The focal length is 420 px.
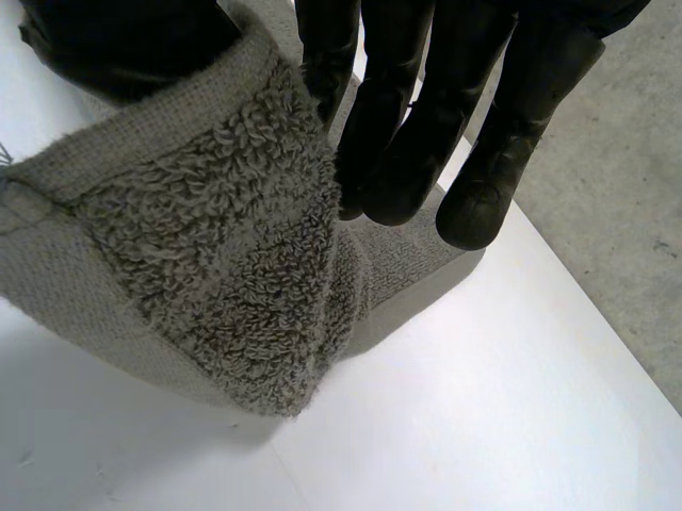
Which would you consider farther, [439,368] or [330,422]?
[439,368]

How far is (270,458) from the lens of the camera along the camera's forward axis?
0.157 metres

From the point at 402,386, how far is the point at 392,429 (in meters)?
0.027

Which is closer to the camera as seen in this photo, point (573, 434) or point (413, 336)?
point (413, 336)

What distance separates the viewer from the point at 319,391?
0.618ft

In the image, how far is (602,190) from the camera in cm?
54.5

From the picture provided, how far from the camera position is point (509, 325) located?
0.350 m

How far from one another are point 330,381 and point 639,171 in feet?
1.714

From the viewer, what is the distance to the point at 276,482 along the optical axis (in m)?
0.153

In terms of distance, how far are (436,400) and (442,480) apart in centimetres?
4.2

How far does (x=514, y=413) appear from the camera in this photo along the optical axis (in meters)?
0.278

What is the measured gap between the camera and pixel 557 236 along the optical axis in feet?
1.928

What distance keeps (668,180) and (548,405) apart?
14.42 inches

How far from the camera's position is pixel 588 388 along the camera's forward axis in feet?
1.276

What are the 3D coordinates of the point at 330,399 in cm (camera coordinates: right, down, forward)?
(-0.3, 6.7, 19.0)

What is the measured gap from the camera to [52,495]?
114 millimetres

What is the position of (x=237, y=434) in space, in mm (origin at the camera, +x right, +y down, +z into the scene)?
(-37, 68, 155)

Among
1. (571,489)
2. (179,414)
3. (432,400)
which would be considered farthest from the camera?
(571,489)

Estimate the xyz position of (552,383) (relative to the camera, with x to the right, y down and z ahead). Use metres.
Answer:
(0.176, 0.108, 0.341)

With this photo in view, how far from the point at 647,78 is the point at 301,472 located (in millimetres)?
585

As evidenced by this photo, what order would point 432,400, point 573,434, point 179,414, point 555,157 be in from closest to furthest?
point 179,414 → point 432,400 → point 573,434 → point 555,157

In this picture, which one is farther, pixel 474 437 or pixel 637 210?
pixel 637 210

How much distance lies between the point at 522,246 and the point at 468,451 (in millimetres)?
339
